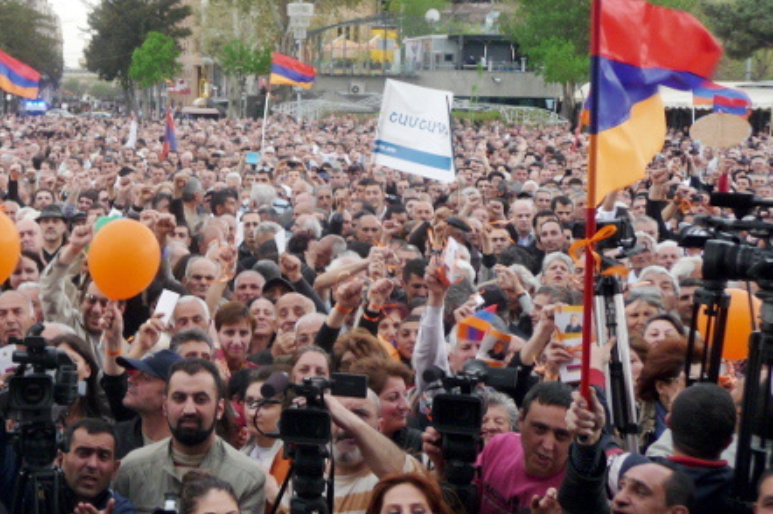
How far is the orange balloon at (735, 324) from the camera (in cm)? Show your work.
Edges: (729, 287), (729, 361)
Actual size ≈ 35.0 cm
Apparent size = 361 - 287 = 74 px
Focal length ≈ 1340 px
Depth = focal length × actual size / apparent size = 1340 × 35.0 / 74 = 633.8 cm
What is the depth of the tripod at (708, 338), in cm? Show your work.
Edges: (714, 280), (700, 381)
Actual size ≈ 32.6 cm
Apparent size = √((714 - 700)² + (381 - 280)²) = 102 px
Depth = focal length × actual size / apparent size = 1340 × 32.6 / 102 = 428.3 cm
